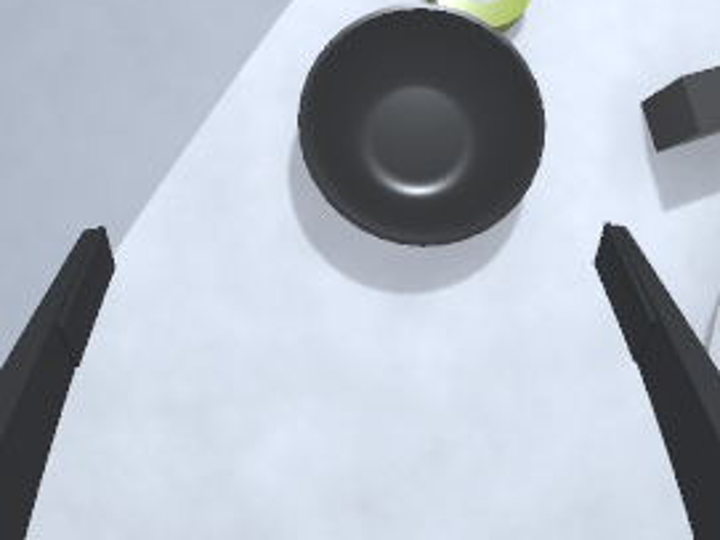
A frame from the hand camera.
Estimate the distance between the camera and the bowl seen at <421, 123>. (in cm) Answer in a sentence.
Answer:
The estimated depth of the bowl seen at <421, 123> from the camera is 35.8 cm.
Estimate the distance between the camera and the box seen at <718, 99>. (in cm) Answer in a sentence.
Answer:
The estimated depth of the box seen at <718, 99> from the camera is 30.8 cm.
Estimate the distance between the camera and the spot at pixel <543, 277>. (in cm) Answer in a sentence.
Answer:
The estimated depth of the spot at pixel <543, 277> from the camera is 36.3 cm.
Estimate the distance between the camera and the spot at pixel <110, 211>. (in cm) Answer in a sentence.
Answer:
The estimated depth of the spot at pixel <110, 211> from the camera is 103.9 cm.
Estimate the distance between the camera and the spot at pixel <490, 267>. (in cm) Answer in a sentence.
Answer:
The estimated depth of the spot at pixel <490, 267> from the camera is 36.2 cm.
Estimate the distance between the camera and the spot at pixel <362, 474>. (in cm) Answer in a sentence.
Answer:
The estimated depth of the spot at pixel <362, 474> from the camera is 36.1 cm.
